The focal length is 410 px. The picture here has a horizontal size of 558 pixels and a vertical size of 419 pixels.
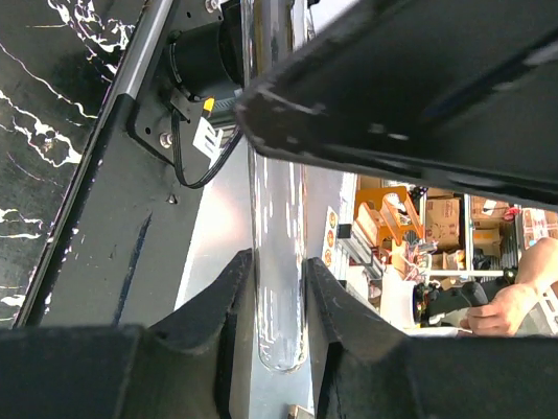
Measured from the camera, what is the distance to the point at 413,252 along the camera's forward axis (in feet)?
10.10

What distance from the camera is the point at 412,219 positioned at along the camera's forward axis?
9.291 feet

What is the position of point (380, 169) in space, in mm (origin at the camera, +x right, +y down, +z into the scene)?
(19, -7, 75)

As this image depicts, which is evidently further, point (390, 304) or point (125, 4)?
point (390, 304)

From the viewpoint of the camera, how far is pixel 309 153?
77 mm

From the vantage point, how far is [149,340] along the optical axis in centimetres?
3.8

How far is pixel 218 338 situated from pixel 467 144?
0.06 metres

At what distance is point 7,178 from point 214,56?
19.0cm

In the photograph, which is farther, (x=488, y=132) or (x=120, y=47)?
(x=120, y=47)

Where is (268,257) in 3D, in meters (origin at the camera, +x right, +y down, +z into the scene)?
(-0.003, 0.015, 0.126)

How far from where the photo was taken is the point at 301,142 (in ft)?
0.25

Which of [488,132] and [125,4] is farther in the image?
[125,4]

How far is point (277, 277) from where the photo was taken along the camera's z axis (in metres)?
0.13

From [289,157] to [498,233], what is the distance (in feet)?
13.31

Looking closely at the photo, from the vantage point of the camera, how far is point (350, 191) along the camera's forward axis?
852mm

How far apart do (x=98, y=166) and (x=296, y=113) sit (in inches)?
10.92

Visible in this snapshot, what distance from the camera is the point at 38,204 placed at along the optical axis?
273 millimetres
